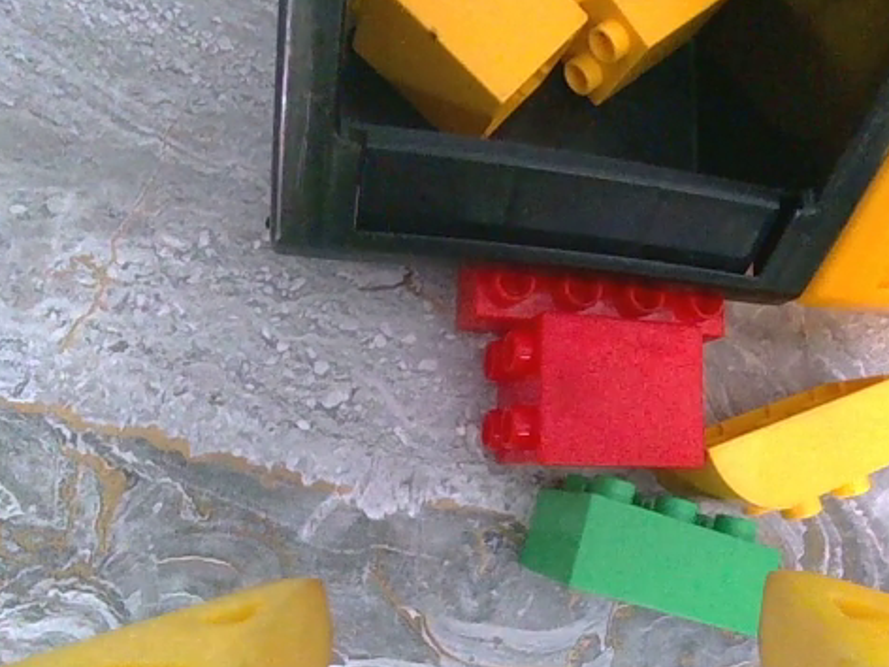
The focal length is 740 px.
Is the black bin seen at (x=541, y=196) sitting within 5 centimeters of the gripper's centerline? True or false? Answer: true
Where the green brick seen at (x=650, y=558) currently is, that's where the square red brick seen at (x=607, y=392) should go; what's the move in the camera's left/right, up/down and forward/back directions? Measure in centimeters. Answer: right: 0.9 centimeters, down: 3.4 centimeters, back: 0.3 centimeters
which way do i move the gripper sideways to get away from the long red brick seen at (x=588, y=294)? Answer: left
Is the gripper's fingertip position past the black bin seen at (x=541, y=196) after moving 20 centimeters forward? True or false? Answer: true
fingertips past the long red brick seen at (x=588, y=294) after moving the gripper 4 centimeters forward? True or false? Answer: false
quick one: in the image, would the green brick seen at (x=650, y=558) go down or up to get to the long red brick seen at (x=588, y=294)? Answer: up
